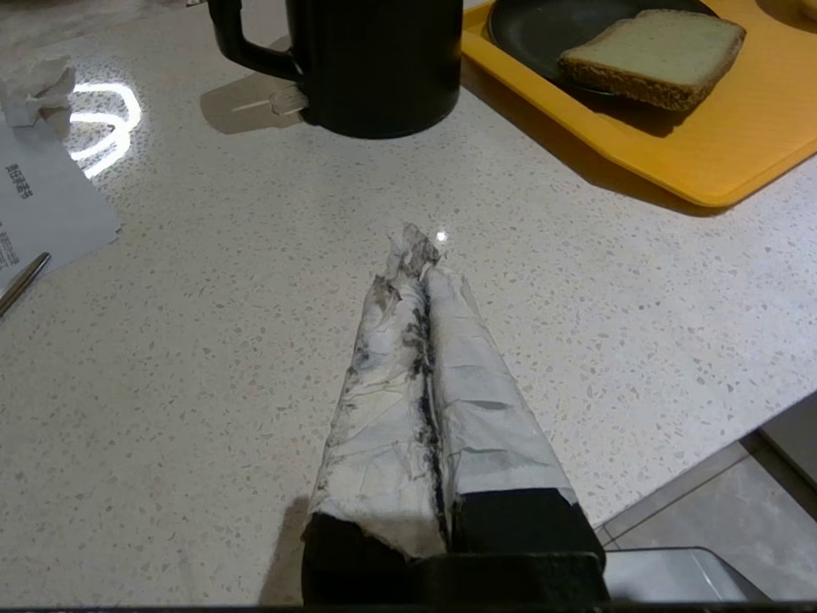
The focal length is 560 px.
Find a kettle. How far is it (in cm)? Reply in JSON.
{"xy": [375, 63], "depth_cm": 40.3}
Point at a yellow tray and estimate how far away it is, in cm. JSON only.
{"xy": [757, 128], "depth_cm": 43.3}
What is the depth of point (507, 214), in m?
0.393
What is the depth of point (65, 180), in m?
0.454
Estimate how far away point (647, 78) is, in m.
0.419
